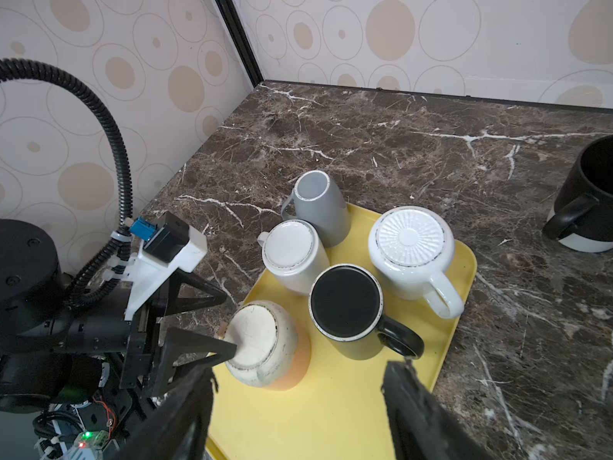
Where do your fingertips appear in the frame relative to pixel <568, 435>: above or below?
above
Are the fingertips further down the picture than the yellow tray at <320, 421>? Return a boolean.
false
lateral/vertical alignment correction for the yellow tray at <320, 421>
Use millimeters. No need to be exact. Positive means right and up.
[29, -243]
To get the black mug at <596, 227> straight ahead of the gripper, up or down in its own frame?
down
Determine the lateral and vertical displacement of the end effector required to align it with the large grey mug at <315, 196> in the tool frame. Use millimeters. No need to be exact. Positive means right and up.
[28, -39]
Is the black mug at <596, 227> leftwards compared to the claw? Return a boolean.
false
